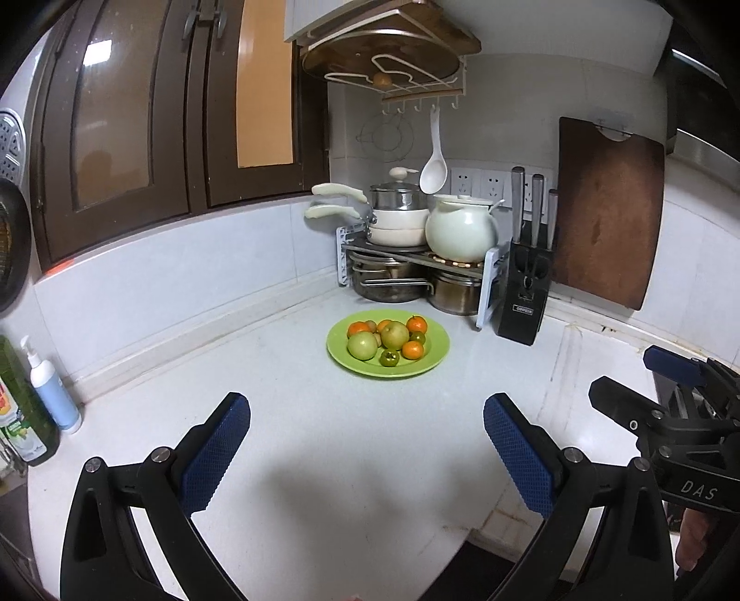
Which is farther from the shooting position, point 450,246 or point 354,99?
point 354,99

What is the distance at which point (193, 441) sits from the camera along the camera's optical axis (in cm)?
7.1

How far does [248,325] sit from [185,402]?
0.256m

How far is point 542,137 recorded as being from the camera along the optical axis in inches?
18.23

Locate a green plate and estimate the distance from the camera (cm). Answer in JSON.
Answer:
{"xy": [437, 352], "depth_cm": 47.9}

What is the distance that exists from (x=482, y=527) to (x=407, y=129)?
2.634ft

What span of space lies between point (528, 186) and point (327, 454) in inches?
26.67

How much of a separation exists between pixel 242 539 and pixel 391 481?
0.587 ft

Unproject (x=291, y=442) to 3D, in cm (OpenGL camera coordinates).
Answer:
(-9.6, -16.6, -32.7)

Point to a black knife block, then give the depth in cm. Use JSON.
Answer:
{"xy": [527, 296], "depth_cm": 48.4}

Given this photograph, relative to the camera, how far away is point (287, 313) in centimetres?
65.4

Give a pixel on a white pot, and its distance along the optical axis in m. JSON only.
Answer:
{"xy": [461, 229], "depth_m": 0.502}

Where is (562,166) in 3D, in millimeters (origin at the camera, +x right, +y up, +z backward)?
(426, 318, -450)

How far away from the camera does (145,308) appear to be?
0.420m

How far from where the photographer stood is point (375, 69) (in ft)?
1.324

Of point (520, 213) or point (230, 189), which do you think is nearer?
point (520, 213)

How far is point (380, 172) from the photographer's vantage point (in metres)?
0.705

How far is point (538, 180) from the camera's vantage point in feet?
1.138

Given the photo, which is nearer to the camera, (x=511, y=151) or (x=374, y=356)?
(x=374, y=356)

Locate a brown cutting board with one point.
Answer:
(606,213)

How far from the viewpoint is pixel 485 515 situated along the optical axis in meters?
0.223

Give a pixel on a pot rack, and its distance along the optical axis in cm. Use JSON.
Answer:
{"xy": [416, 259], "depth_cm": 58.8}
